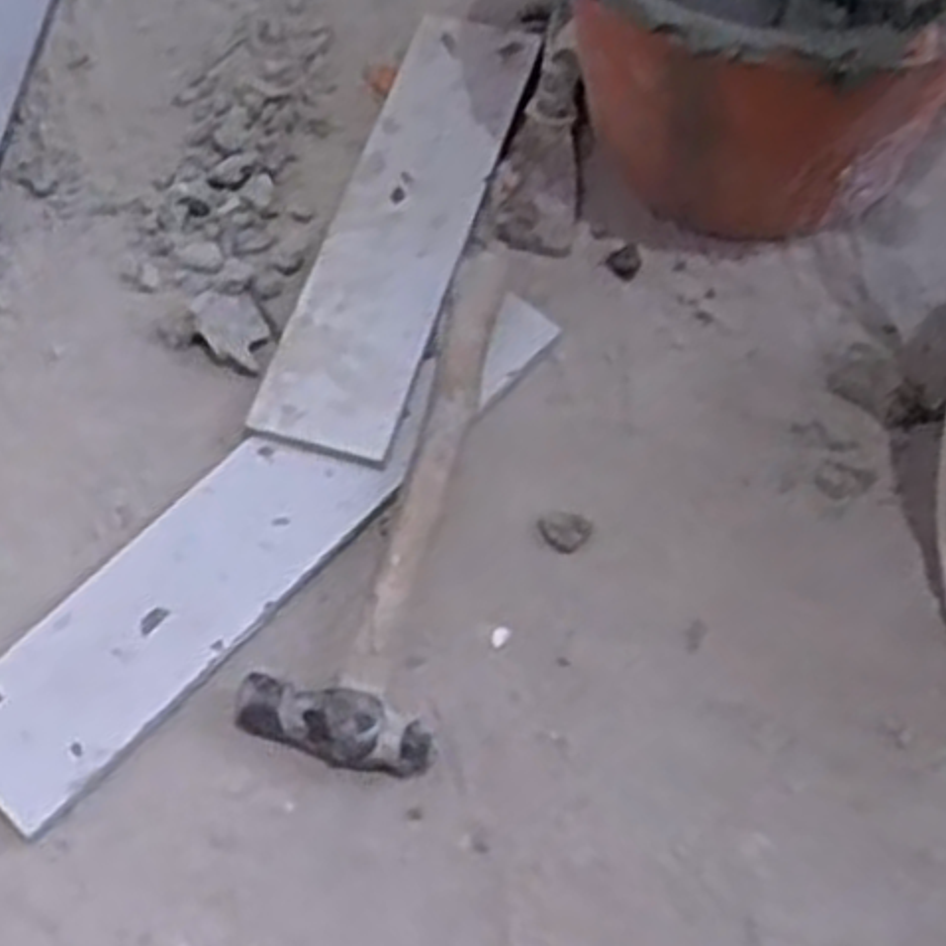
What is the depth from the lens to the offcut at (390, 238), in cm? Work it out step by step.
Opposite edges: (472, 20), (308, 447)
Actual size across the view ~ 26.4 cm
Size in the image = sqrt((472 - 308)**2 + (447 - 20)**2) = 457 px
Focal length ~ 1530 px
Distance from the camera = focal length * actual size / size in the image = 1530 * 26.4 / 457 = 88.4 cm
